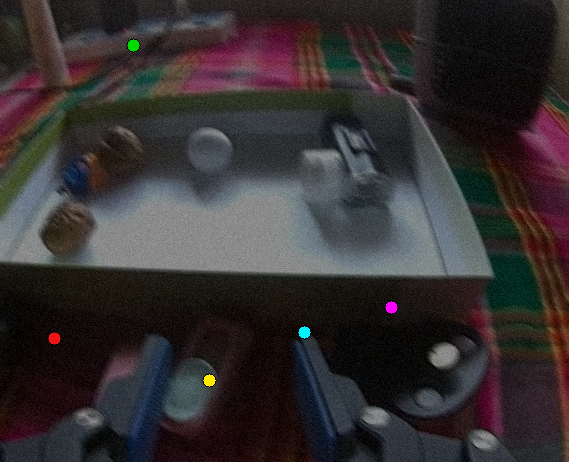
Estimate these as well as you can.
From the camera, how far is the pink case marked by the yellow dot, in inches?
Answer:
approximately 4.5 inches
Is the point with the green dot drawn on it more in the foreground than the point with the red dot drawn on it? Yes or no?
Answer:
no
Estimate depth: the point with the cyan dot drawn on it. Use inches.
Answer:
approximately 5.9 inches
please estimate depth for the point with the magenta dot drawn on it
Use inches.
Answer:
approximately 5.5 inches
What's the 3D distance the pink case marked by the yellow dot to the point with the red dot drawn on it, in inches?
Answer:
approximately 3.4 inches
